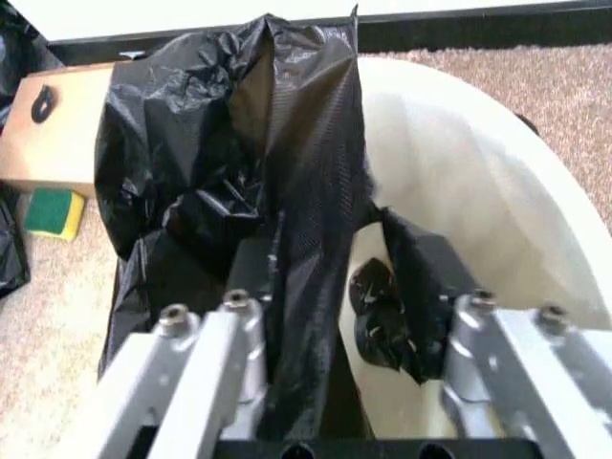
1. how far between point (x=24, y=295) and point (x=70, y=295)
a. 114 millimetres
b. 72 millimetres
a.
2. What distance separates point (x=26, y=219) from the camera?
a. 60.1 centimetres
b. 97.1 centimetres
a.
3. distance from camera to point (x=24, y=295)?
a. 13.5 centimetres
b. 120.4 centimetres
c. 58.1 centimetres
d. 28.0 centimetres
c.
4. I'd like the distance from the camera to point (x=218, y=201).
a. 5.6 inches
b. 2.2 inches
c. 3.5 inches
a.
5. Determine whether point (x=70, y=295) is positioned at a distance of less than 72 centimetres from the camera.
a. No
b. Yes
b.
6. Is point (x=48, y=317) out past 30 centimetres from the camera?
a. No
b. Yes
b.
